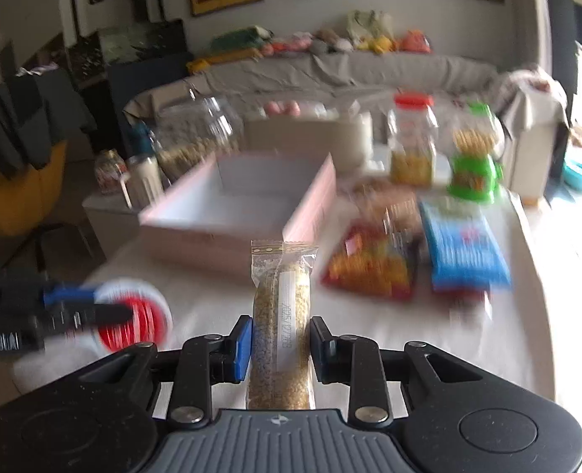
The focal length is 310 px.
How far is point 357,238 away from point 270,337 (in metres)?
0.260

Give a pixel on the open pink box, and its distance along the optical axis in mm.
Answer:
(242, 213), 458 mm

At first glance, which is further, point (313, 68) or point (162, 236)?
point (313, 68)

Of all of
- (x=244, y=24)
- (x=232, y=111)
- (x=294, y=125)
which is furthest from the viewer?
(x=244, y=24)

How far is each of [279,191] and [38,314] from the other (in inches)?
15.55

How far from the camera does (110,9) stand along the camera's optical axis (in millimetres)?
2323

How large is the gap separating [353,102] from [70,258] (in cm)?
176.9

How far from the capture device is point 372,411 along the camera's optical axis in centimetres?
5.7

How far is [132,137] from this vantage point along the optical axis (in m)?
0.811

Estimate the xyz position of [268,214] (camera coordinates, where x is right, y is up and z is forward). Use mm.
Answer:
(-32, 32, 449)

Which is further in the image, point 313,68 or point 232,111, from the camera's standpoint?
point 313,68

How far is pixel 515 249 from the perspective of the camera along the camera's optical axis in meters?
0.327

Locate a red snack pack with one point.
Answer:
(371, 268)

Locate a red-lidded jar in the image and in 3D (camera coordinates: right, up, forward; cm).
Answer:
(411,142), at (18.9, 14.8, 45.0)

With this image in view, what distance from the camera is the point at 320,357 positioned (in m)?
0.097

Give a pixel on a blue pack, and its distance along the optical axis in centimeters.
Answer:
(463, 246), 28.7 centimeters

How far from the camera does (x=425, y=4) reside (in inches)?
62.75

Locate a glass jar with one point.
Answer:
(196, 133)

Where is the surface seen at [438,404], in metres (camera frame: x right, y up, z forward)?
(0.033, -0.036, 0.055)

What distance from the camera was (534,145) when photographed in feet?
3.889

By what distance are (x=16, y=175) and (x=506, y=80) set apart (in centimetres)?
247.6

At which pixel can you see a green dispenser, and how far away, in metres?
(475, 162), 0.411 metres

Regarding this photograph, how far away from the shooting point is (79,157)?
290.8cm
